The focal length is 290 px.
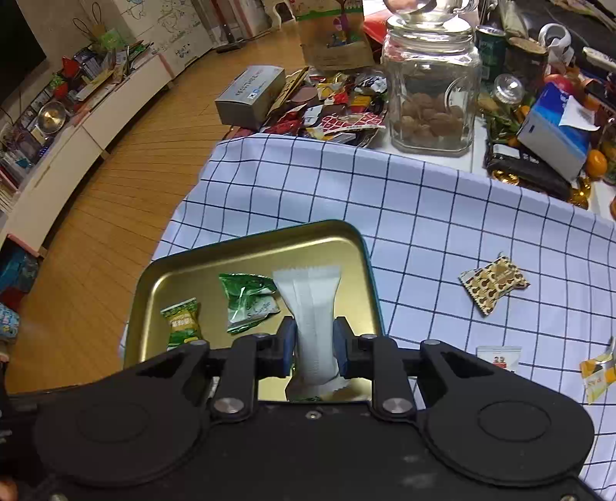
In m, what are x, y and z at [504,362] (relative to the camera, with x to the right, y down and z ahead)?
(0.182, 0.104, 0.218)

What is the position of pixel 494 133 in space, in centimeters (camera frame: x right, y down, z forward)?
(25.6, -17.1, 32.5)

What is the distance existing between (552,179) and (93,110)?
1986 mm

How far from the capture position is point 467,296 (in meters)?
0.270

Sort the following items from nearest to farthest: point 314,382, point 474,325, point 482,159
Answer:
1. point 314,382
2. point 474,325
3. point 482,159

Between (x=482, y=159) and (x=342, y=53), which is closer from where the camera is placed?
(x=482, y=159)

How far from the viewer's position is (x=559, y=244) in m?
0.256

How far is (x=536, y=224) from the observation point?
266 mm

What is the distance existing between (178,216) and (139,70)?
1704 millimetres

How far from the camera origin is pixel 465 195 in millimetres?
291

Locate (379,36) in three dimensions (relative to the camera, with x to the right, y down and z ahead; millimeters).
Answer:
(123, -418, 428)

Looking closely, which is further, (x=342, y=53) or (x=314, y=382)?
(x=342, y=53)

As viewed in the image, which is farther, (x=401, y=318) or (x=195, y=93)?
(x=195, y=93)

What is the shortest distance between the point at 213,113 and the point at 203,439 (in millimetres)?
1433

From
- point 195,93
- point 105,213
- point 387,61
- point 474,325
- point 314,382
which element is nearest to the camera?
point 314,382

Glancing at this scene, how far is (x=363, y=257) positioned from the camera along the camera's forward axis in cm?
31.5

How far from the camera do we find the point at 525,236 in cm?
27.3

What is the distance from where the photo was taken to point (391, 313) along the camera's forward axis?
0.929 feet

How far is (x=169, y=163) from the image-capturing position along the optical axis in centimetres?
107.1

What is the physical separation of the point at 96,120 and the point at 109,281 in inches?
43.36

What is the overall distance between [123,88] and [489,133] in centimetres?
191.5

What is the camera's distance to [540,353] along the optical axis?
0.217 metres

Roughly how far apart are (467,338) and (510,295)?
2.81 inches
